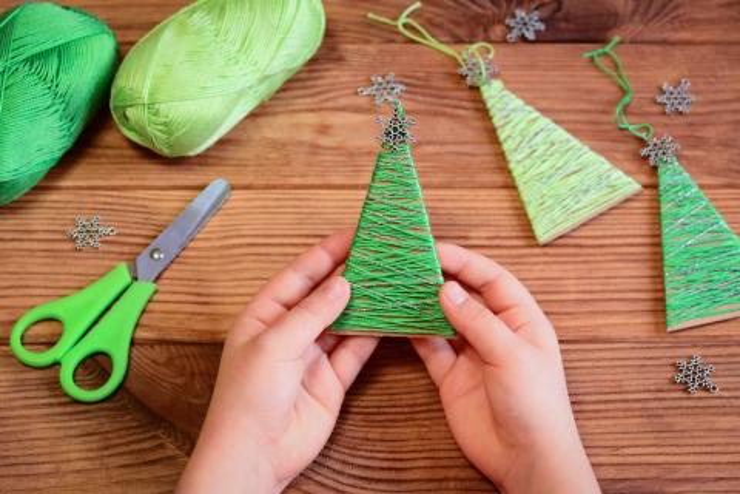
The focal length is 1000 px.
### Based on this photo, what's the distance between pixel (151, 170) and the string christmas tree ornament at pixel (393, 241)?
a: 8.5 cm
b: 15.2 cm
b

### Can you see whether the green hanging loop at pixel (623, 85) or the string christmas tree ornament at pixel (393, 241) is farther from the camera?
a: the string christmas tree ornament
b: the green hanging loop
b

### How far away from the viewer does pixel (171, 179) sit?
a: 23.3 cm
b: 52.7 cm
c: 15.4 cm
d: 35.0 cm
b

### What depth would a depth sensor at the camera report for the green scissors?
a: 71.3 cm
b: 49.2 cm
b

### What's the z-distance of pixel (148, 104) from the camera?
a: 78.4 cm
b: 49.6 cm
b

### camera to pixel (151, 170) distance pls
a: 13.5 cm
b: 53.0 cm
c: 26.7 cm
b

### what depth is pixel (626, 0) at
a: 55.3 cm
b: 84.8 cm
a

